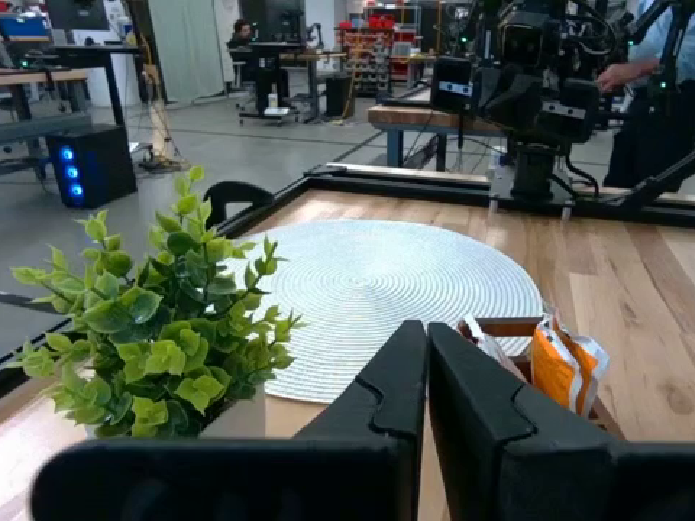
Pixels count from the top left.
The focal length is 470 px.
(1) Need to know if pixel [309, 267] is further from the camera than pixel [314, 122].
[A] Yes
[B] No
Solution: B
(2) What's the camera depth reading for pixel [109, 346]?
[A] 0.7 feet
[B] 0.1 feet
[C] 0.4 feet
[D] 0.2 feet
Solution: A
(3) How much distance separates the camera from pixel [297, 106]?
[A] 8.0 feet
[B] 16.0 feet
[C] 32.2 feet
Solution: B
